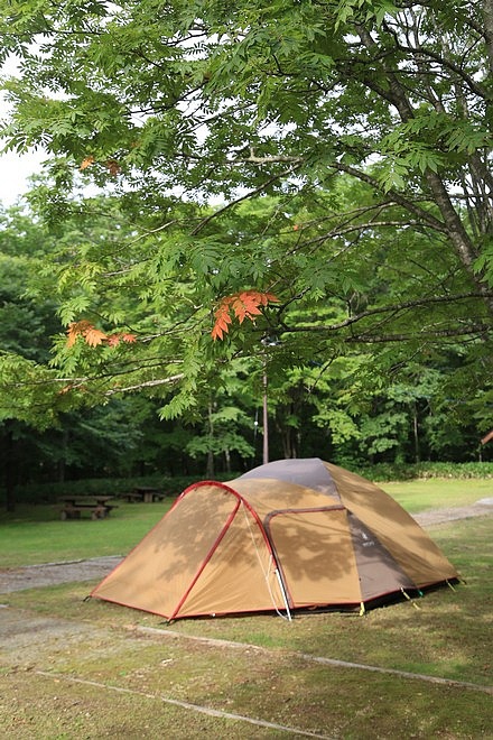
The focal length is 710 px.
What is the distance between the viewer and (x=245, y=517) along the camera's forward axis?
8.63m

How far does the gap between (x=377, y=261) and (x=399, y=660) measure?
167 inches

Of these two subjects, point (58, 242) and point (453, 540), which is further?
point (58, 242)

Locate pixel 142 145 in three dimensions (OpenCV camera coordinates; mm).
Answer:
(-711, -1540, 4863)

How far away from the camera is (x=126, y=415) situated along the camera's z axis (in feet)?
94.2

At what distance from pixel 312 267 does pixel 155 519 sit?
61.6ft

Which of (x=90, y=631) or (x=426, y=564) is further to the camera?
(x=426, y=564)

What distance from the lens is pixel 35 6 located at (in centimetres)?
475

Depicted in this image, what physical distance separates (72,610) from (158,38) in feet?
21.6

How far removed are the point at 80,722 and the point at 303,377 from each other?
924 inches

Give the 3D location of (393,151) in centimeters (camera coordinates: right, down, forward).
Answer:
(91, -134, 437)

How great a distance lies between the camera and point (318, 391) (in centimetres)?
3756

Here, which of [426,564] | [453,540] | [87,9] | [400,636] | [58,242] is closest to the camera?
[87,9]

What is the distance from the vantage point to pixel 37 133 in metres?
4.74

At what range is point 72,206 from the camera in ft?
20.9

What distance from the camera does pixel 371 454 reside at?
40969 mm

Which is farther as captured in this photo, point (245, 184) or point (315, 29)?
point (245, 184)

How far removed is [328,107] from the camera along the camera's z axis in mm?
5836

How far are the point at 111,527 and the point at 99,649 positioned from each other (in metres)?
13.3

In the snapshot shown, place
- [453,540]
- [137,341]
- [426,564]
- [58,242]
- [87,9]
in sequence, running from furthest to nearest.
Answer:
[58,242]
[453,540]
[426,564]
[137,341]
[87,9]

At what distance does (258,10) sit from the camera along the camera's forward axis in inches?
162

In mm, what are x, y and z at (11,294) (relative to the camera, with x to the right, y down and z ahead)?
(-7280, -2345, 22000)

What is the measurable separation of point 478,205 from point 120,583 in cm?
617
